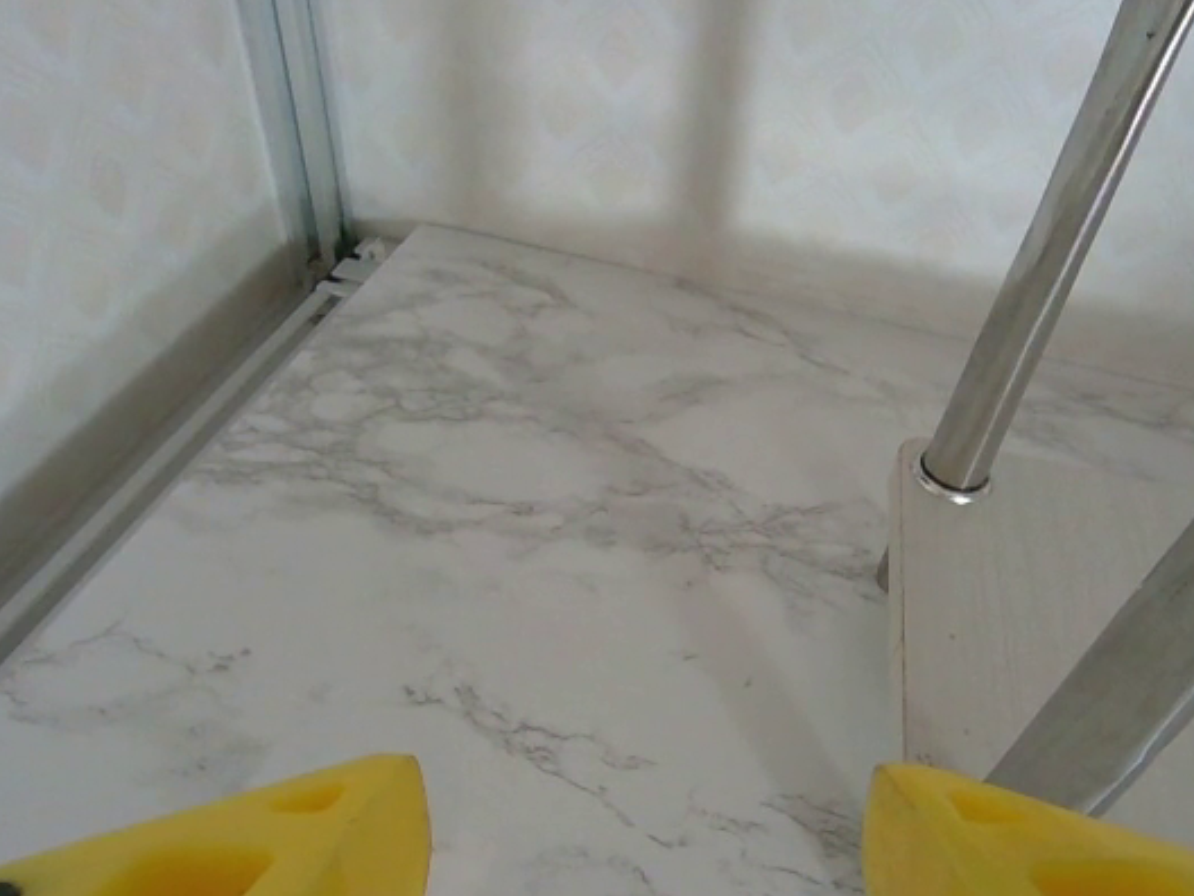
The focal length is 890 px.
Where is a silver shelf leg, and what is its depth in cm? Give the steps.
Position in the image: (1052, 240)
Edge pixels: (1034, 220), (1089, 245)
Size in the image = √((1089 − 1034)² + (245 − 220)²) = 60 px
Physical size ≈ 1.8 cm
Depth = focal length × physical size / size in the image = 890 × 1.8 / 60 = 26.7 cm
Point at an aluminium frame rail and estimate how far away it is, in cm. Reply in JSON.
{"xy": [283, 127], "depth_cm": 52.1}
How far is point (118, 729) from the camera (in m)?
0.314
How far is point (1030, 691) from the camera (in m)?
0.280
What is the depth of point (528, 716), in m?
0.333
